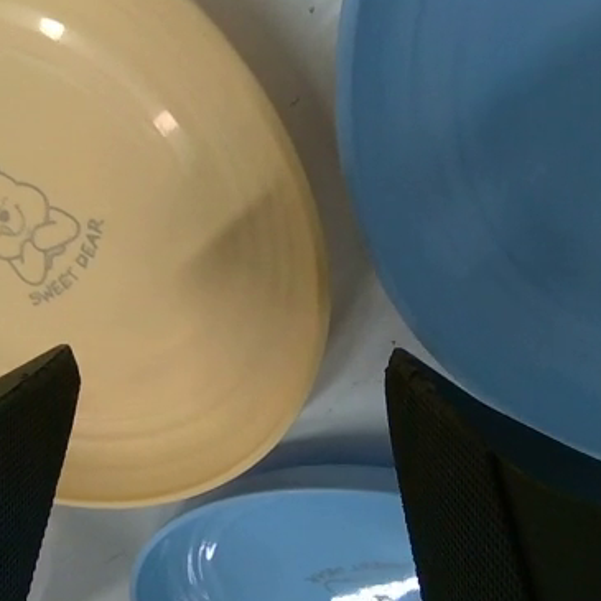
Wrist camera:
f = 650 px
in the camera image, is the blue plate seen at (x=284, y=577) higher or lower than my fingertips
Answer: lower
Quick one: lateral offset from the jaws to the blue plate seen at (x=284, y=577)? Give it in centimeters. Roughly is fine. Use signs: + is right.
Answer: 2
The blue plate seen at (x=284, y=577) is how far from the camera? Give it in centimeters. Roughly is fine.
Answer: 27
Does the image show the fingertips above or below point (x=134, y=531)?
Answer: above
